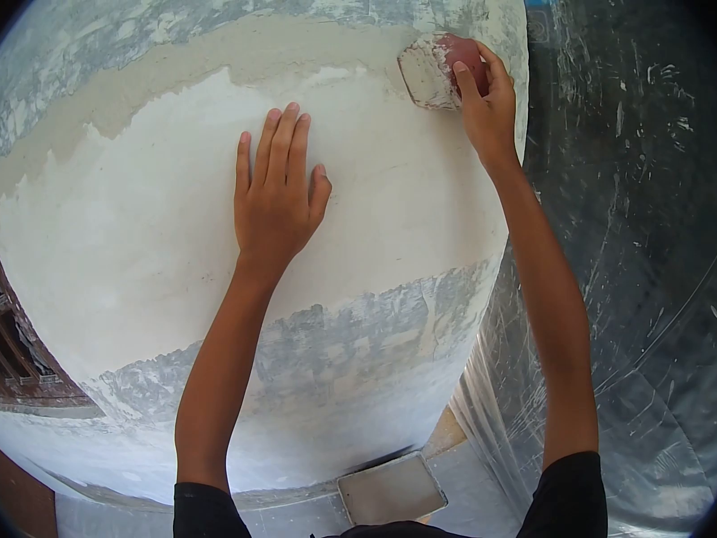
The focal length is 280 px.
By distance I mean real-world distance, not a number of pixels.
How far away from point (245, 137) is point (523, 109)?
1.312ft

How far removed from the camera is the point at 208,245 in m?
0.28

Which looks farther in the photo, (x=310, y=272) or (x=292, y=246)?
(x=310, y=272)

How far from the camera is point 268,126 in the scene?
23.8 centimetres

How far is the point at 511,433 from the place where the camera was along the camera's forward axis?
760 mm

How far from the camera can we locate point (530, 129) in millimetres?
365

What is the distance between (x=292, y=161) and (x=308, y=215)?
60 millimetres

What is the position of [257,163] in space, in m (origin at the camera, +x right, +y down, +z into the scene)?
(-0.100, -0.104, 0.245)

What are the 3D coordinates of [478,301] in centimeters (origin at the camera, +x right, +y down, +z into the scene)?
(24.5, 6.6, 52.3)

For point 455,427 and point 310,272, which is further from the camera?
point 455,427

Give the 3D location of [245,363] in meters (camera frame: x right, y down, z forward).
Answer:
(-0.129, 0.108, 0.282)

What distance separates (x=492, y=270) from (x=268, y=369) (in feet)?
1.46

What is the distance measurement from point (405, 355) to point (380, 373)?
0.06m

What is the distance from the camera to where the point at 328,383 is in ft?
1.62

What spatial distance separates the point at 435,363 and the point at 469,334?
102 millimetres

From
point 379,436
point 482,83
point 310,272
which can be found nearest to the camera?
point 482,83

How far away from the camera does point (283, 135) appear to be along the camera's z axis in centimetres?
23.4

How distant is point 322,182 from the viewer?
0.28 metres

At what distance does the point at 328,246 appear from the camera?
34.6cm

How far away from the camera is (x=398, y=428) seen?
0.74 m

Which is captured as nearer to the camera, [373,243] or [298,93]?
[298,93]

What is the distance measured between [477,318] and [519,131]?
15.37 inches

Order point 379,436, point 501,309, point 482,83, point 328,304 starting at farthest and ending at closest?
point 379,436, point 501,309, point 328,304, point 482,83
